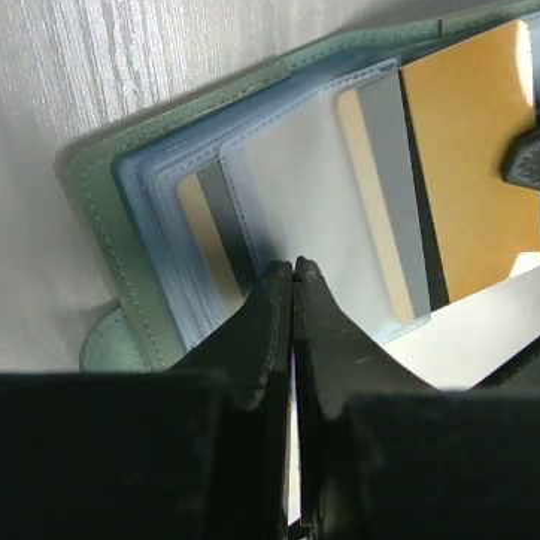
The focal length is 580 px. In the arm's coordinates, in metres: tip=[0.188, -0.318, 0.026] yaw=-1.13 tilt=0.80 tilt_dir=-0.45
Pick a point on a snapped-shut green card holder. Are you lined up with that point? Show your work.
Snapped-shut green card holder: pixel (137, 339)
Where the gripper would land, going straight down: (257, 251)
Offset right in the image ≈ -0.038 m
Offset up in the image ≈ -0.011 m
Image right, in the arm's axes = (cos(yaw), sin(yaw)) = (cos(-1.13), sin(-1.13)) = (0.427, -0.904)
Image up, in the arm's axes = (-sin(yaw), cos(yaw)) = (0.904, 0.427)
Move = offset right × image right + offset up × image up = -0.038 × (0.427, -0.904) + (-0.011) × (0.904, 0.427) = (-0.026, 0.030) m
New position = tip + move = (0.188, -0.318) + (-0.026, 0.030) = (0.162, -0.288) m
Distance to move = √((-0.026)² + 0.030²) = 0.040 m
Lined up (within 0.02 m)? 0.040 ≥ 0.02, so no
